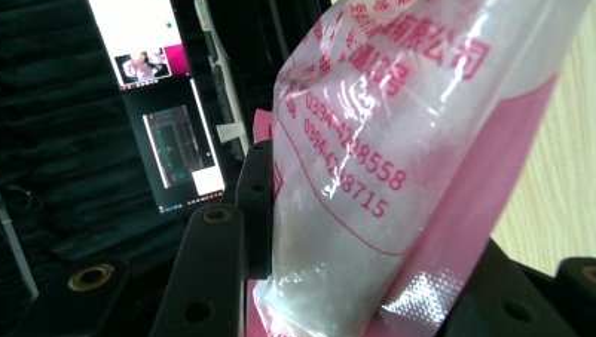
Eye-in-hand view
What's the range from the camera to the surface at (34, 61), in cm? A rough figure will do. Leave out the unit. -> 231
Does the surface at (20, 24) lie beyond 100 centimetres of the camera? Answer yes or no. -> Yes.
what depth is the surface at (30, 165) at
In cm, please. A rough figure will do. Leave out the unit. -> 242
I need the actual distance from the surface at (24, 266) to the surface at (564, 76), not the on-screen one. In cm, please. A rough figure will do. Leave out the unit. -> 337
